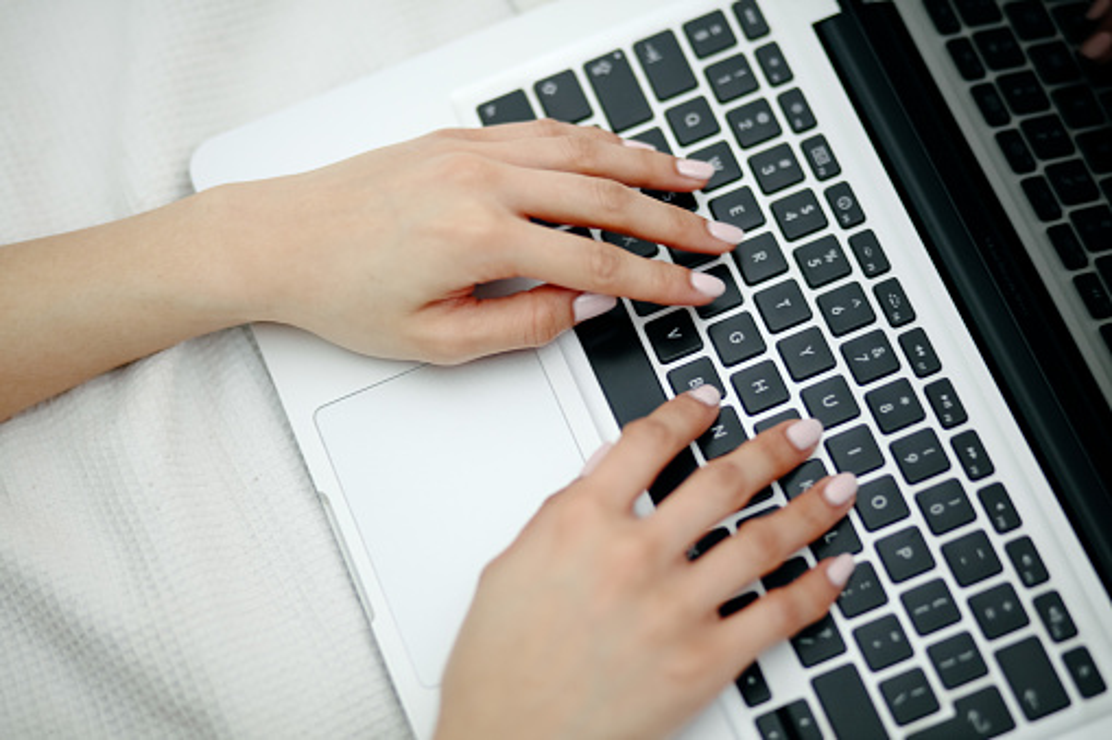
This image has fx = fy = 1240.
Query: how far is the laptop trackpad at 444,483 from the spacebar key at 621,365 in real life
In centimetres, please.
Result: Roughly 7.6 cm.
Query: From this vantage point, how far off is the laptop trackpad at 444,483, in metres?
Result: It's about 0.439 m away.
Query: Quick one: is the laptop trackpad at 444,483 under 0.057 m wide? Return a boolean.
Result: false
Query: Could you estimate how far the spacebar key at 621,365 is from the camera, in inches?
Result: Around 17.5 in.
